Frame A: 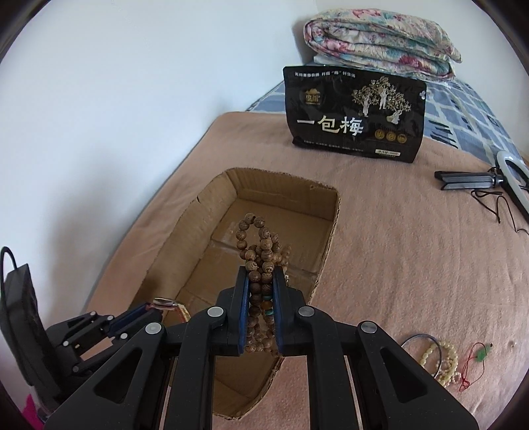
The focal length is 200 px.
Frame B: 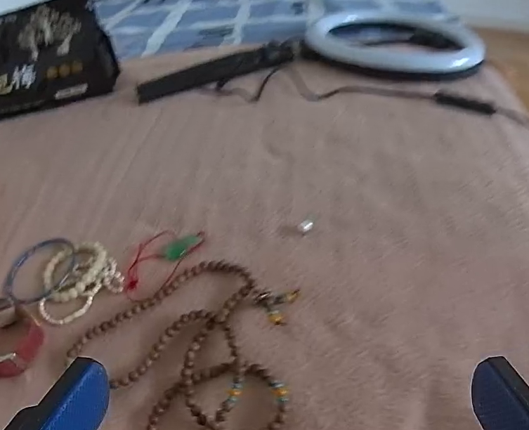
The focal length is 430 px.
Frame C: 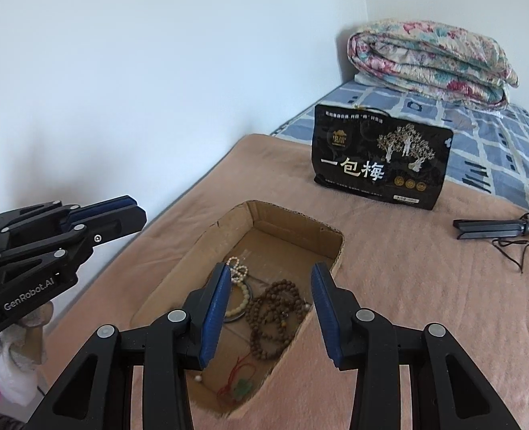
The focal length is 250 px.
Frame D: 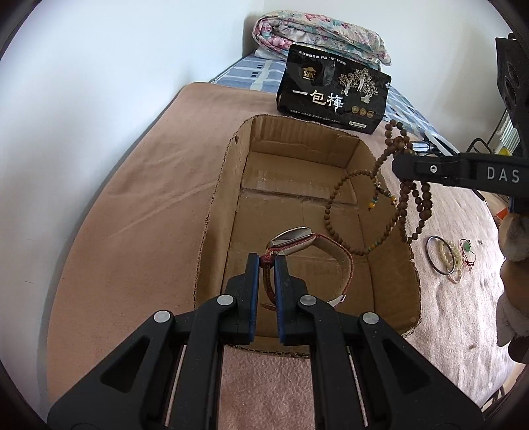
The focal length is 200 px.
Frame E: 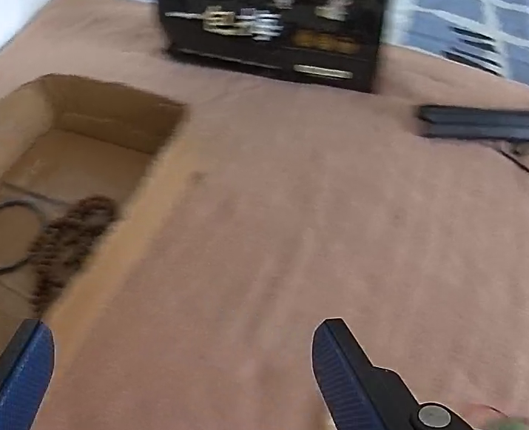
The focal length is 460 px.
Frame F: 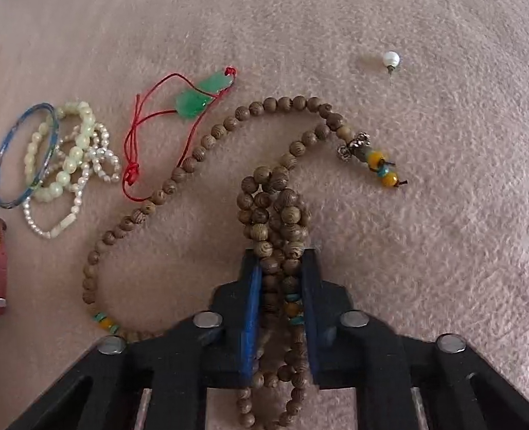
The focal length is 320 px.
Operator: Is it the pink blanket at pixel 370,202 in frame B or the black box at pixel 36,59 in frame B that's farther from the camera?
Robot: black box
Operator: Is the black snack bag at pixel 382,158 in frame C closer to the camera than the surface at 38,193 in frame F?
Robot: No.
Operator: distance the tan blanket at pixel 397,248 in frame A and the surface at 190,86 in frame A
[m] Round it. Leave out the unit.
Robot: 0.50
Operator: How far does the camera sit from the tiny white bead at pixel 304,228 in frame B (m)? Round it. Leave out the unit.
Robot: 0.32
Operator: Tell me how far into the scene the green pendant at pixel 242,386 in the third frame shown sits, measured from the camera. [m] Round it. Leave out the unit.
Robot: 0.23
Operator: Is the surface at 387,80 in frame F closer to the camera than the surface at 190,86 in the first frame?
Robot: Yes.
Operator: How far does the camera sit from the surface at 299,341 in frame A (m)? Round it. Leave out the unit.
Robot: 0.06
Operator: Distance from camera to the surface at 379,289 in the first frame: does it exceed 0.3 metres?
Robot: No.
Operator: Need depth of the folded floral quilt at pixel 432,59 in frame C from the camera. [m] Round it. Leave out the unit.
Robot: 0.63
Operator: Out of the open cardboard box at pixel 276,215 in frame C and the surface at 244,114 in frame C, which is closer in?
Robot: open cardboard box at pixel 276,215 in frame C
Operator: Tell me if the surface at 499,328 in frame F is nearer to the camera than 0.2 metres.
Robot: Yes.
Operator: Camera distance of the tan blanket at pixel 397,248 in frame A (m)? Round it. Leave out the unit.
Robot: 0.21
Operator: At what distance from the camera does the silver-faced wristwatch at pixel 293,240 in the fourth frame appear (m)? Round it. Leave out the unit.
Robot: 0.12
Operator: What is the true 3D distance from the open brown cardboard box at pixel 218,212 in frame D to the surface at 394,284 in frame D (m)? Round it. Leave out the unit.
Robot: 0.17
